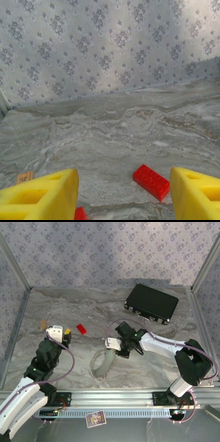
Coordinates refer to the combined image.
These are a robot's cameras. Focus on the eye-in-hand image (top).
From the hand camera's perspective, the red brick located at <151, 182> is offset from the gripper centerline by 6.9 inches down.
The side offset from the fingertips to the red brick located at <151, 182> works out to 2.0 inches to the right.
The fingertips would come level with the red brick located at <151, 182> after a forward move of 6.2 inches.
